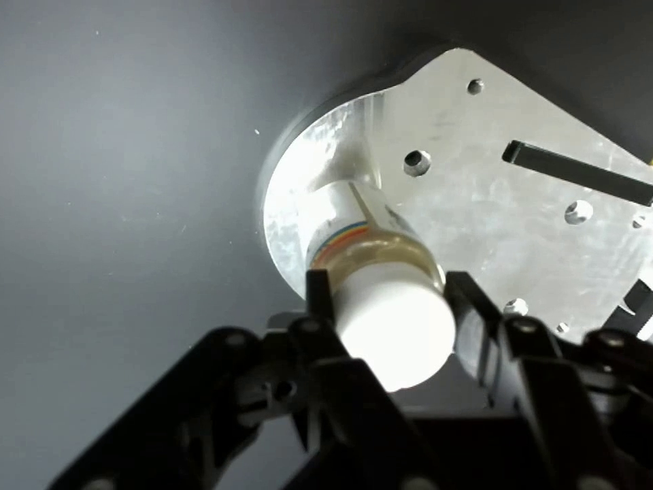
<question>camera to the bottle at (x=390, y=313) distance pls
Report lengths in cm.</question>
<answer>Estimated at 15.2 cm.</answer>
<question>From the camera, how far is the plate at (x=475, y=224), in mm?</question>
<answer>Maybe 285 mm.</answer>
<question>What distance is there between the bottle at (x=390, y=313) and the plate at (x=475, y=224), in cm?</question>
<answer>They're about 15.1 cm apart.</answer>
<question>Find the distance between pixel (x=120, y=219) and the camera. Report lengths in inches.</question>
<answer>That's 11.4 in.</answer>
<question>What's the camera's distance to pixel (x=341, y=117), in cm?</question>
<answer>Somewhere near 24.8 cm.</answer>
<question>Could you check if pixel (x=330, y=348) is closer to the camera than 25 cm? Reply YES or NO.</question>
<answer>YES</answer>
